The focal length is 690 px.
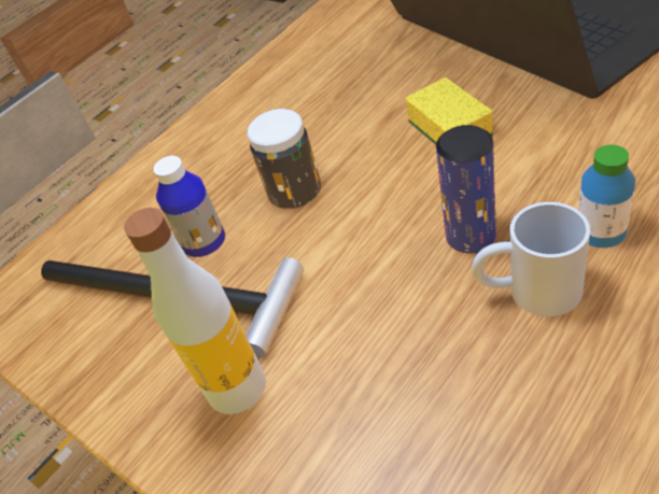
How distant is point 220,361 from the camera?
0.587 m

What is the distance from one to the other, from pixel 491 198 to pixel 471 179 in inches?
1.76

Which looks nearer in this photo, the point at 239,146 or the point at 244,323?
the point at 244,323

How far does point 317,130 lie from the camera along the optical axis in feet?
3.007

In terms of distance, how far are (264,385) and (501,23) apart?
1.726ft

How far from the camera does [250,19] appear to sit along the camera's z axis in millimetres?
2509

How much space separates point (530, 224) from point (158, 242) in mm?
347

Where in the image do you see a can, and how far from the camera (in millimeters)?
[467,187], 649 millimeters

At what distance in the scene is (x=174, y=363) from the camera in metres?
0.701

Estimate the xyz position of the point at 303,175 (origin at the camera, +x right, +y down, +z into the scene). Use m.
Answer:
(-0.030, -0.081, 0.787)

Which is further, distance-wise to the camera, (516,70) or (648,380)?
(516,70)

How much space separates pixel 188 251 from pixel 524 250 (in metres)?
0.386

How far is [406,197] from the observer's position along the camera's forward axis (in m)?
0.797

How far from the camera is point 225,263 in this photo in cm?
78.3

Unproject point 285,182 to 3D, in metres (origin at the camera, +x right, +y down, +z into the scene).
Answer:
(-0.050, -0.074, 0.784)

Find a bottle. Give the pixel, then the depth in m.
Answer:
(196,318), 0.545 m

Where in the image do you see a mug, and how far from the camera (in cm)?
(537, 272), 60.9 cm

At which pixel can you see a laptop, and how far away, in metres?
[549,30], 0.778 metres

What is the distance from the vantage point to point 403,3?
1.013 metres

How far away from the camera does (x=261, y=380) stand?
649 mm

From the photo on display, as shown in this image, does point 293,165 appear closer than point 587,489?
No
